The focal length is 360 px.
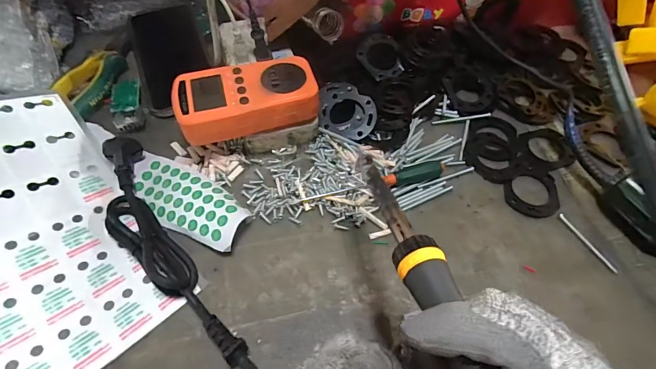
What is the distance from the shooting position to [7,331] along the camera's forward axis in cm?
25.6

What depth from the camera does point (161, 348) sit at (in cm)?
27.2

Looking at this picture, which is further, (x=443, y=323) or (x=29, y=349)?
(x=29, y=349)

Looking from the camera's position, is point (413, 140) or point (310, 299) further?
point (413, 140)

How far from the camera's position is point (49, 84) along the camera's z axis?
389mm

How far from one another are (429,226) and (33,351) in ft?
1.049

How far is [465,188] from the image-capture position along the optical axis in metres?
0.353

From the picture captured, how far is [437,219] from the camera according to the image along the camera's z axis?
337mm

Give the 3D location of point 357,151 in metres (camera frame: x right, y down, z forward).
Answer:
(0.030, -0.033, 0.360)

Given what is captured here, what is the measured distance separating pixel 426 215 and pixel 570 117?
0.174m

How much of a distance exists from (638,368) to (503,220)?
0.142m

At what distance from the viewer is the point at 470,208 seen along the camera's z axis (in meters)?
0.341

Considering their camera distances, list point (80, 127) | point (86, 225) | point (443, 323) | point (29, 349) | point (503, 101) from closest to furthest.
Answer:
point (443, 323)
point (29, 349)
point (86, 225)
point (80, 127)
point (503, 101)

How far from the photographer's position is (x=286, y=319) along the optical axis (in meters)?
0.287

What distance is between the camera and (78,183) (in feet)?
1.077

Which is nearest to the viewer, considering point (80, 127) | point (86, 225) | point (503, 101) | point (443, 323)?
point (443, 323)

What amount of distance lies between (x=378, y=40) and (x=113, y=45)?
12.55 inches

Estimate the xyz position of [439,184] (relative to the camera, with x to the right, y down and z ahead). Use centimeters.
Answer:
(10.8, 0.0, 35.3)

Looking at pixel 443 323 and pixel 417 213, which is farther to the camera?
pixel 417 213

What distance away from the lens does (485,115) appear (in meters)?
0.395

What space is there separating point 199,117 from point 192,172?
6.0cm

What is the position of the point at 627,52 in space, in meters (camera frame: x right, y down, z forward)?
(0.369, -0.163, 0.448)

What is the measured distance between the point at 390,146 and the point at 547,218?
0.159 metres
